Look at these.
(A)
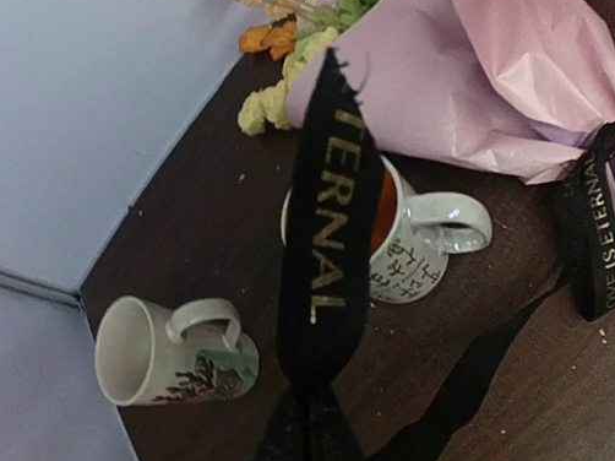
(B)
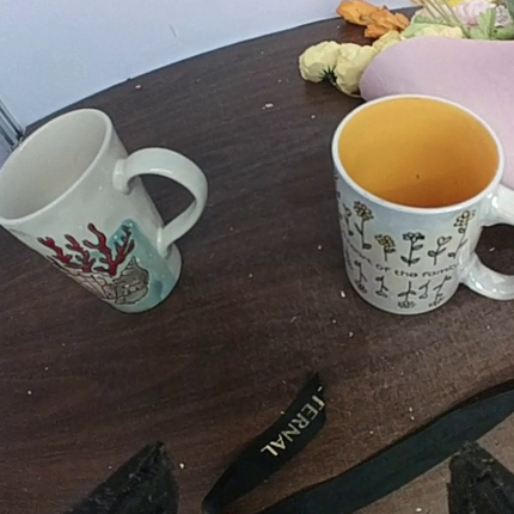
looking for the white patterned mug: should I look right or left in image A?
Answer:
left
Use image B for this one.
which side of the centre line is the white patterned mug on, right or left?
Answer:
right
